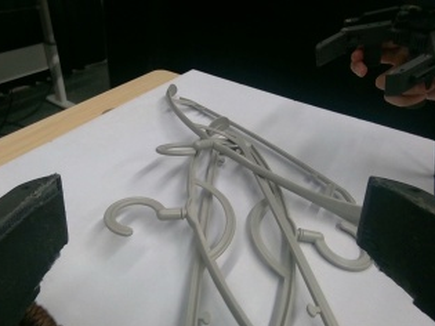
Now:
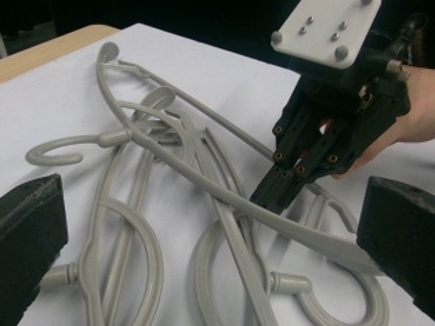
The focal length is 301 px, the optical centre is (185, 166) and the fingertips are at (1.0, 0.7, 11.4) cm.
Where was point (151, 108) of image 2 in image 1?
[216, 129]
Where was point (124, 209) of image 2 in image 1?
[207, 185]
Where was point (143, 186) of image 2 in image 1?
[213, 176]
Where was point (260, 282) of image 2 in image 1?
[291, 232]
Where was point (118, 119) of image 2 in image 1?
[196, 135]
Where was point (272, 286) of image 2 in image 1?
[298, 237]
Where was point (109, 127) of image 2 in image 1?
[185, 141]
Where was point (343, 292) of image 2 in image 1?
[344, 242]
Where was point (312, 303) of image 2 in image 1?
[325, 247]
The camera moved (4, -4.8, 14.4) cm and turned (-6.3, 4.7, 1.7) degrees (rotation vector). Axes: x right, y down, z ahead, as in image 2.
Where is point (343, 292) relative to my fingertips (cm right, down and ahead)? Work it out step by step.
Same point in image 1: (344, 242)
Lens distortion: small
With the camera's turn undone = (344, 242) rotated by (6.3, -4.7, -1.7) degrees = (312, 201)
Shift in y = 201 - 292 = -91 px
Pixels from centre = 201 - 166 = 35 px
Depth = (focal length · move down - pixels from centre · move ahead) / shift = (301 · (-4.8) - 35 · 14.4) / (-91) = (-1444.8 - 504) / (-91) = -1948.8 / (-91) = 21.4 cm
Right of the camera = (x - centre x) · depth / focal length = (343 - 185) · 21.4 / 301 = 11.2 cm
Down from the camera = (y - centre y) · depth / focal length = (292 - 166) · 21.4 / 301 = 9.0 cm
From the fingertips = (right, down, depth) - fingertips = (11.2, 9.0, 21.4) - (1.0, 0.7, 11.4) = (10.2, 8.3, 10.0) cm
Between the fingers? no
